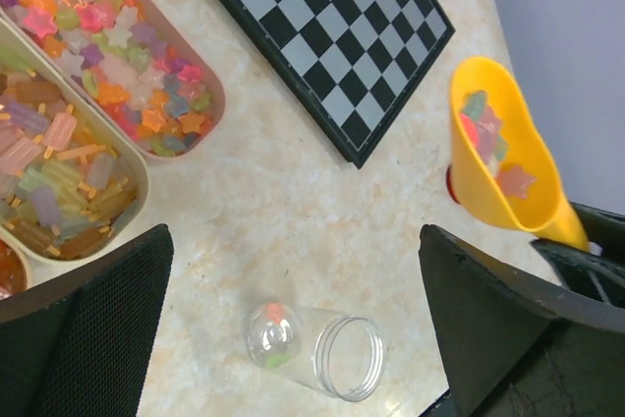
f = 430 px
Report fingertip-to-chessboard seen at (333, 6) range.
About 16.5 inches from the chessboard seen at (333, 6).

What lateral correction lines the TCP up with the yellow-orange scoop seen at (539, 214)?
Around 5.4 inches to the right.

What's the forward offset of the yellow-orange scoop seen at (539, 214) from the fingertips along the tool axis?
Close to 2.3 inches.

